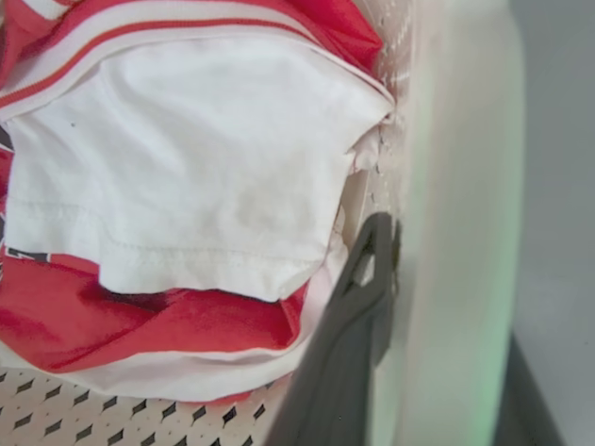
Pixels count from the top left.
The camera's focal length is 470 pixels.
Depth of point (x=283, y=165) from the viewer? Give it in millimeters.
181 mm

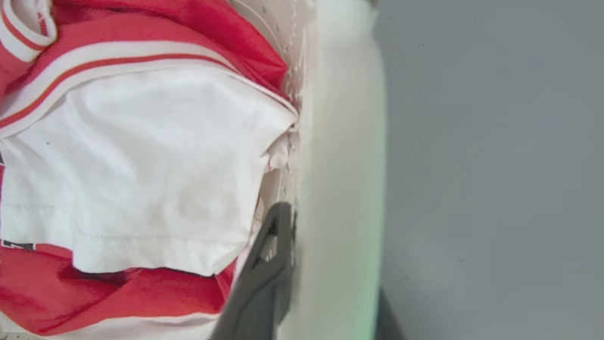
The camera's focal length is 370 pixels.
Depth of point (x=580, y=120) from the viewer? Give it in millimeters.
242 mm

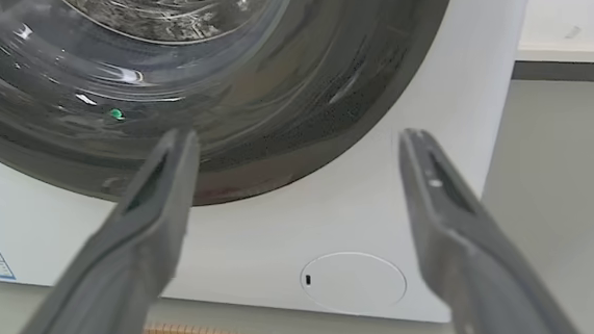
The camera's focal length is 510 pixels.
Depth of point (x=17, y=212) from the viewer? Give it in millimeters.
563 mm

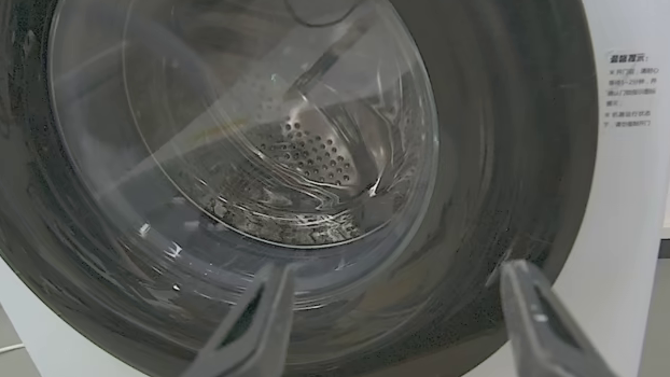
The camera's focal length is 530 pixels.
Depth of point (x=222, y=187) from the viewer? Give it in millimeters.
487 mm

